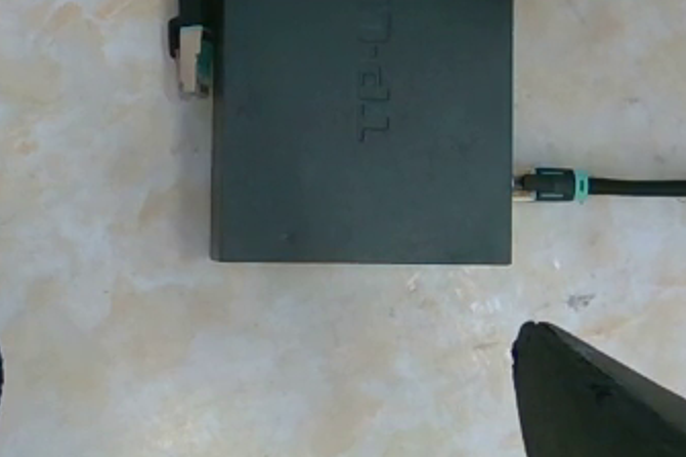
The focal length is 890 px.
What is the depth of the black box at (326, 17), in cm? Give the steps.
Actual span ≈ 10.0 cm
Opposite edges: (220, 16), (513, 19)
Span in pixels = √((513 − 220)² + (19 − 16)²) = 293 px
Distance from the camera = focal length × actual span ÷ span in pixels = 890 × 10.0 ÷ 293 = 30.4 cm
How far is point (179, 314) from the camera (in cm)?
30.3
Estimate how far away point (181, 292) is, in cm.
30.3
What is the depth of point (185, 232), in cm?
30.4
